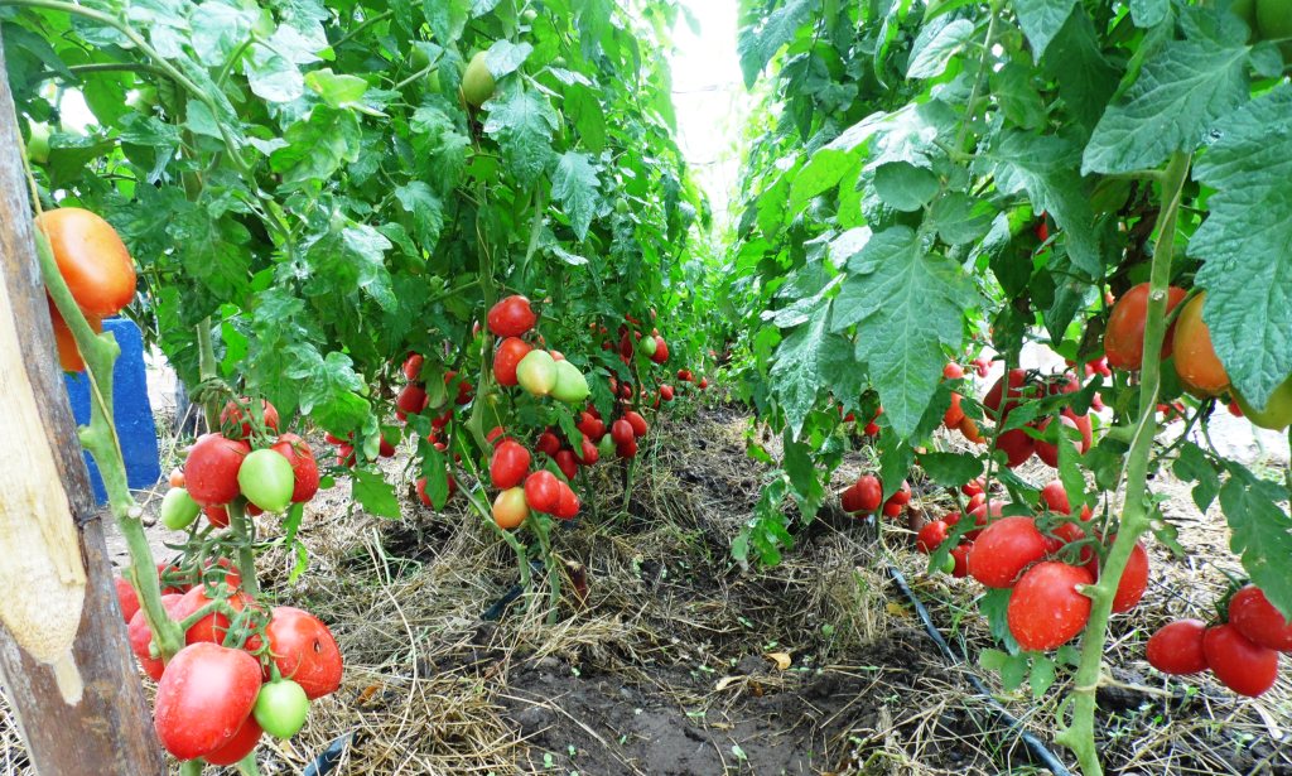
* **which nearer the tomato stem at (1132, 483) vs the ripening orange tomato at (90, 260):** the ripening orange tomato
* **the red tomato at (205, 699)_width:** 0.058 m
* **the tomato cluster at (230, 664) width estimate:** 0.122 m
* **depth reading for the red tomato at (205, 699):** 0.507 m
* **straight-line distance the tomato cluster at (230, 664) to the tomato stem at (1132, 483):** 0.592 m
